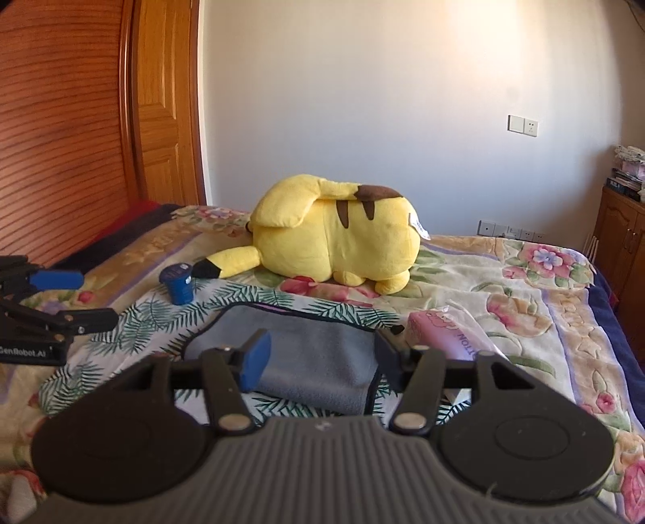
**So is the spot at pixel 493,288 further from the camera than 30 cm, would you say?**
yes

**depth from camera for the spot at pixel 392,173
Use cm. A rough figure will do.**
152 cm

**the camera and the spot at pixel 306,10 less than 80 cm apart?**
no

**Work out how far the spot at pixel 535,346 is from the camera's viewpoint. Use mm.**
450 mm

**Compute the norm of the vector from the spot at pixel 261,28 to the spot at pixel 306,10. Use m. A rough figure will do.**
0.29 m

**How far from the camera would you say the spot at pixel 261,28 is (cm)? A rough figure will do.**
132 cm

